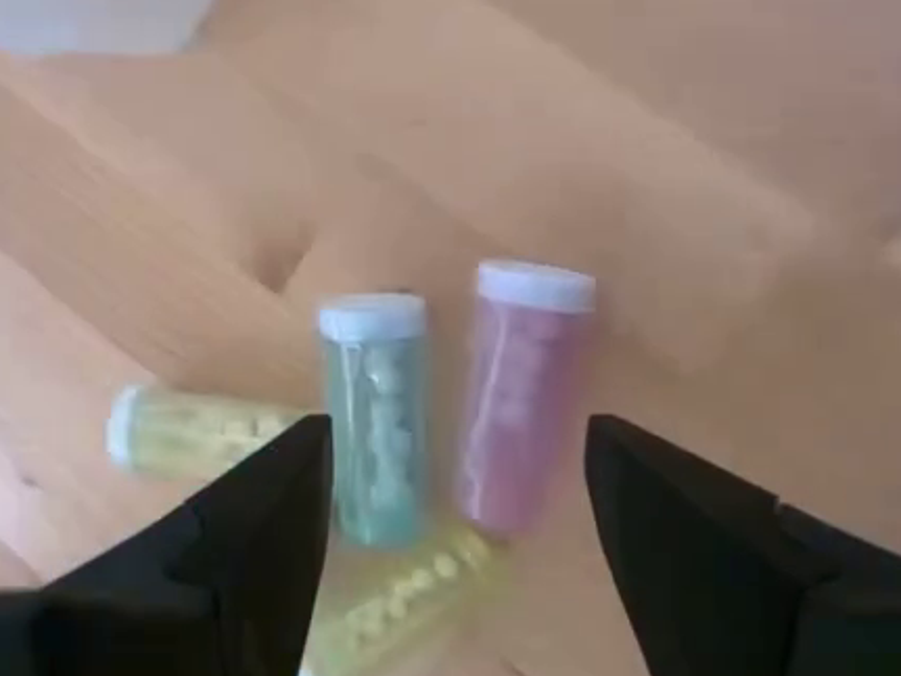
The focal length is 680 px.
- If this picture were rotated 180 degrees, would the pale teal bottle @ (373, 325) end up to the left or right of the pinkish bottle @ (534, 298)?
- right
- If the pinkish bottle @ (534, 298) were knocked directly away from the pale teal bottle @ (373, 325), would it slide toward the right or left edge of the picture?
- right
